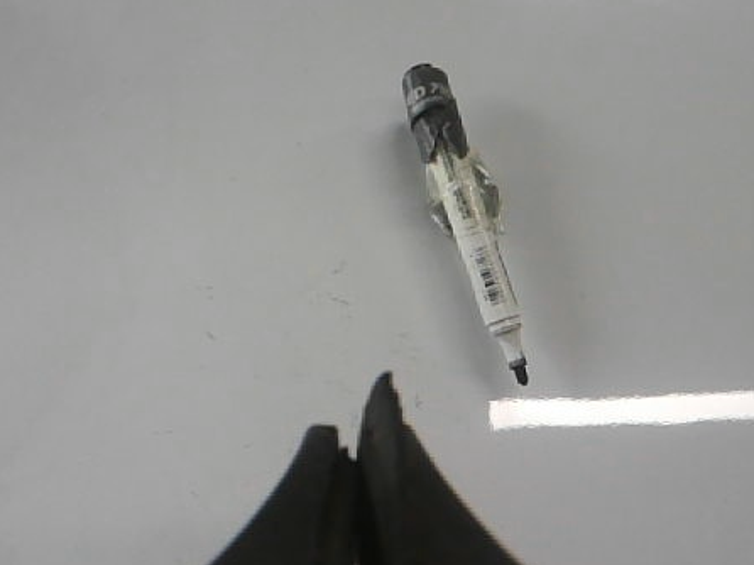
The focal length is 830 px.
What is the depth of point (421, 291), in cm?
35.0
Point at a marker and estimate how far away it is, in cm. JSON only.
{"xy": [467, 225], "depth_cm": 32.9}
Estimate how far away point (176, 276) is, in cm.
36.1
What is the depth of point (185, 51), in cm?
38.2
